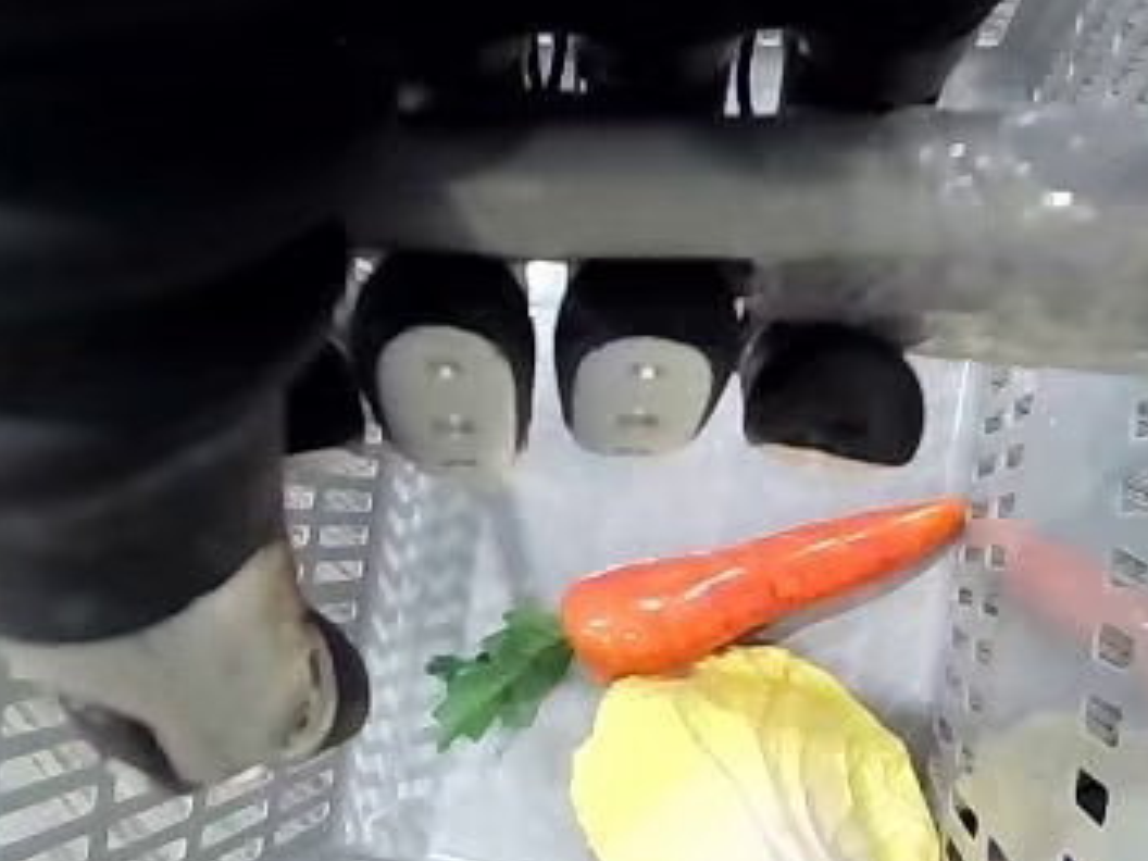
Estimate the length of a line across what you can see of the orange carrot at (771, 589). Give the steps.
True size ≈ 12.5 cm
Edge pixels: (568, 637), (930, 553)
Apparent size = √((930 − 568)² + (637 − 553)²) = 372 px
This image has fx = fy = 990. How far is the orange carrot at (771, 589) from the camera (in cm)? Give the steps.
Distance from the camera = focal length × true size ÷ apparent size = 990 × 12.5 ÷ 372 = 33.3 cm
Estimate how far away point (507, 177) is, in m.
0.087
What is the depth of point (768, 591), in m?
0.324
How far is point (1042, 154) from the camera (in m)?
0.078
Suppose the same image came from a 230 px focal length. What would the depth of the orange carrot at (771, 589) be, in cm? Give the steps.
Distance from the camera = focal length × true size ÷ apparent size = 230 × 12.5 ÷ 372 = 7.7 cm
